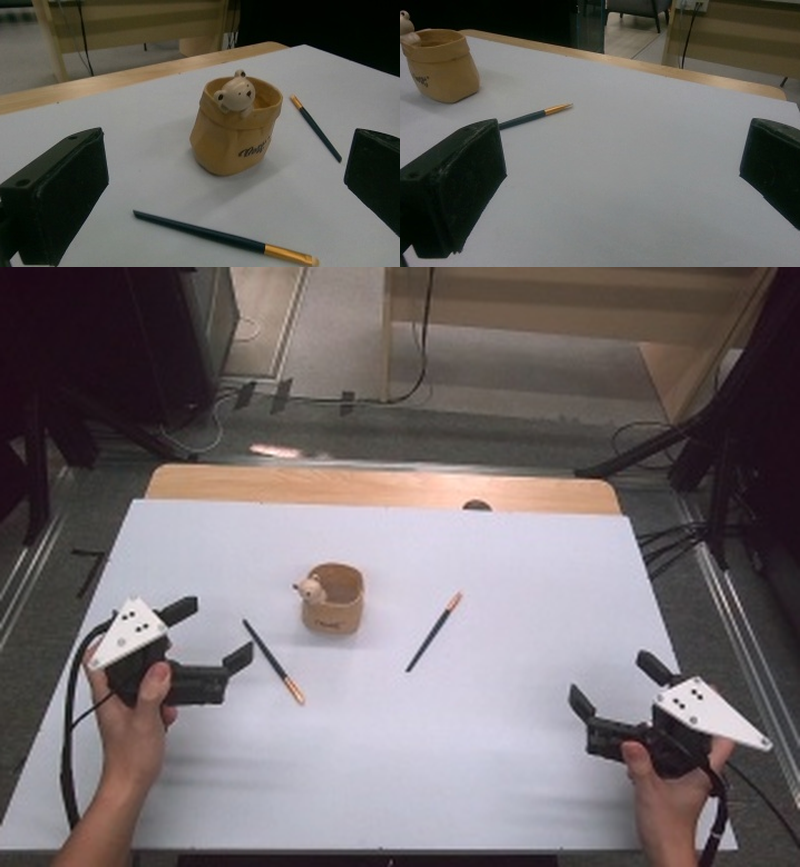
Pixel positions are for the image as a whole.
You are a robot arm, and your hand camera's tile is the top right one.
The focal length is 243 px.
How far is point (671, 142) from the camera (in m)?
0.273
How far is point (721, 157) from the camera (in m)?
0.255
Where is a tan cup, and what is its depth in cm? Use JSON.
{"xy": [440, 63], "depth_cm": 29.4}
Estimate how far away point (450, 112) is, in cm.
31.0
